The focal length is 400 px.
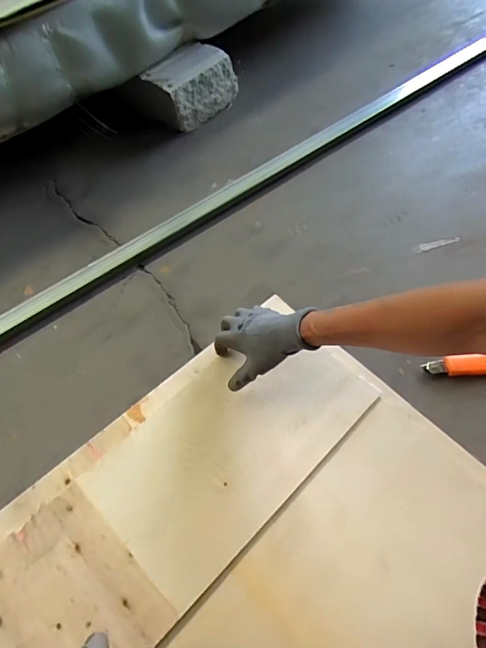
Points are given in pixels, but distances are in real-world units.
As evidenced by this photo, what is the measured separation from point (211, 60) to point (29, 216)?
1.960 feet

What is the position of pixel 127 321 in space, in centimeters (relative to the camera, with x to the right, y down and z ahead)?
(-20.2, -0.5, 70.7)

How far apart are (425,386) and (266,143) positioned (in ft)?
2.412

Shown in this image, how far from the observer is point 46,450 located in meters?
0.591

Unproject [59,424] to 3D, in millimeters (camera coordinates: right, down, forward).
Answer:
(-279, 154, 612)

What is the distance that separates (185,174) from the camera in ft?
3.339

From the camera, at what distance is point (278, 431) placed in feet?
1.851

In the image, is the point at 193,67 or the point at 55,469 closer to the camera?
the point at 55,469

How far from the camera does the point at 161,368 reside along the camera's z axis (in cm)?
64.8

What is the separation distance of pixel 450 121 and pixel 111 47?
0.815m

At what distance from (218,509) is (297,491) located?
10.4cm

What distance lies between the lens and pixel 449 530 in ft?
1.601

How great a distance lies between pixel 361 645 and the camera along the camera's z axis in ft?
1.473

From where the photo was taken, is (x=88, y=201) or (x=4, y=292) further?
(x=88, y=201)

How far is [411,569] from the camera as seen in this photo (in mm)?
469

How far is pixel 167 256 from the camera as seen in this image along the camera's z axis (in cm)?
77.0

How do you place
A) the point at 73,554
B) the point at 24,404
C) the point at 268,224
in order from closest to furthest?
the point at 73,554 < the point at 24,404 < the point at 268,224

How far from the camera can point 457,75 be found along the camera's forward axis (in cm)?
111.7

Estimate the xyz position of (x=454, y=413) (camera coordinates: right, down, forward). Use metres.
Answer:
(0.310, 0.131, 0.587)

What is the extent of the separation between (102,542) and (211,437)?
185 millimetres

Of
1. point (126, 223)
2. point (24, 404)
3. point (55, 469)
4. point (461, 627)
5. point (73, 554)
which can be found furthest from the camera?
point (126, 223)

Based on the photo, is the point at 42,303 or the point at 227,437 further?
the point at 42,303

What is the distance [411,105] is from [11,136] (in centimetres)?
95.6
